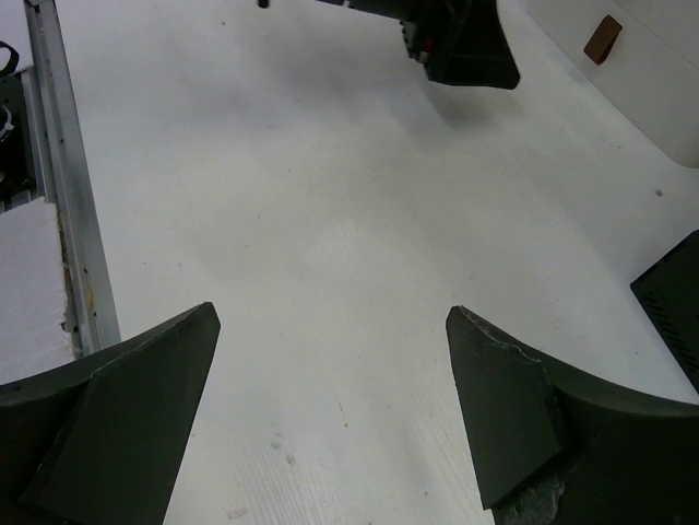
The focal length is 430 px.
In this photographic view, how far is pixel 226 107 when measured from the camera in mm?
480

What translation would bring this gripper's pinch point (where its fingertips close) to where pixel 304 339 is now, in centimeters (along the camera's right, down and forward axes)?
(-3.1, 4.1, 20.3)

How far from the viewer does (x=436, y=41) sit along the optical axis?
1.095ft

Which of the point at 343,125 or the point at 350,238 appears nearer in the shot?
the point at 350,238

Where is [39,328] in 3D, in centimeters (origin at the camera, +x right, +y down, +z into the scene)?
(-28.5, 5.5, 38.8)

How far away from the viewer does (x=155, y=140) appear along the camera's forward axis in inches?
18.60

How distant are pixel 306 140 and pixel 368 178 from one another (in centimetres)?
8.4

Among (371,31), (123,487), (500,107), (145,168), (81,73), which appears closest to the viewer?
(123,487)

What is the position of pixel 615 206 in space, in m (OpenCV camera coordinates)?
(0.230, -0.054, 0.366)

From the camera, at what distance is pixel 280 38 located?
0.518 metres

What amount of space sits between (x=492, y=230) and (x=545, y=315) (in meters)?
0.085

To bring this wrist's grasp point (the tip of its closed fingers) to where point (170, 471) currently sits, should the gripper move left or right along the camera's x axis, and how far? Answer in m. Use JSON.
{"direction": "left", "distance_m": 0.041}

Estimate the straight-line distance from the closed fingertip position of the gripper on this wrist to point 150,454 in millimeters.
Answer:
70

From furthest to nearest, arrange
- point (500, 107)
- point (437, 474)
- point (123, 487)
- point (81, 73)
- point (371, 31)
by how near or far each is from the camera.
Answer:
point (81, 73)
point (371, 31)
point (500, 107)
point (437, 474)
point (123, 487)

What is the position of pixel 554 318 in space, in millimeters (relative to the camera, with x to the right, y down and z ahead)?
(160, 39, 333)

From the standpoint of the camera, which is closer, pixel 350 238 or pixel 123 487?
pixel 123 487

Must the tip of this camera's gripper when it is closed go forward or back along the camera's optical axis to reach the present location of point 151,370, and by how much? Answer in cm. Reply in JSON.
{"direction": "back", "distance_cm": 4.9}

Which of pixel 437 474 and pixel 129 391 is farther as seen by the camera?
pixel 437 474

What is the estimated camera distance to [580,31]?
15.99 inches

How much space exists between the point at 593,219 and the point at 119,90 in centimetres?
54.3

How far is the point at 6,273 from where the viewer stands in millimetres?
421

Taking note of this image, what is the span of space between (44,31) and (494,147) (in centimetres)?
65.1

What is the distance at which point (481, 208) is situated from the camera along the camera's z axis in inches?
15.07

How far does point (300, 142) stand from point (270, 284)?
0.159 metres

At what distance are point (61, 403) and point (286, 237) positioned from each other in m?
0.330

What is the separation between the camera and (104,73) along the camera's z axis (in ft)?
1.756

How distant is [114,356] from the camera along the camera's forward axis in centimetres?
9.5
